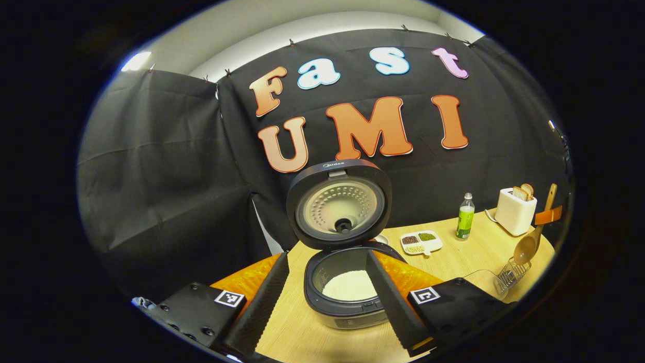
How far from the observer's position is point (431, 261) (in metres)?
0.397

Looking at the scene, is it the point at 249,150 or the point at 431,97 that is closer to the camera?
the point at 431,97

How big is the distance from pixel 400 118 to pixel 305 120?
1.529ft

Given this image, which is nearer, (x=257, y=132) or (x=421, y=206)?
(x=421, y=206)

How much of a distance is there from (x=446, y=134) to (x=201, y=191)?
1.224m

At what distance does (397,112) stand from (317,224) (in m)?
0.635

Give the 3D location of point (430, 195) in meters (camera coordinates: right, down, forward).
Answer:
(0.492, 0.069, 0.642)

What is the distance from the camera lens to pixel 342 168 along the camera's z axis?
0.284 metres

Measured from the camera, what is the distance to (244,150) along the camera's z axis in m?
0.993

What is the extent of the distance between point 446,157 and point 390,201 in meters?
0.502

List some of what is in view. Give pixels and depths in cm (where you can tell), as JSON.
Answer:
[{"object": "wire chopstick holder", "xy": [511, 273]}, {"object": "worktop", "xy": [301, 337]}, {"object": "rice cooker", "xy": [348, 301], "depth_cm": 21.8}]

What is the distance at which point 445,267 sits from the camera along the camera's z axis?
337 millimetres

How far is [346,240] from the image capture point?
15.58 inches

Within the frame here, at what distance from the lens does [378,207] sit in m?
0.357

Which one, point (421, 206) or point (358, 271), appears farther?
point (421, 206)

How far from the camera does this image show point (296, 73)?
0.750 meters

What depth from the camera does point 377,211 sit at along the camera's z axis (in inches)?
14.37

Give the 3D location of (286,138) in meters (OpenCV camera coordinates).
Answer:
(-0.193, -0.264, 0.860)
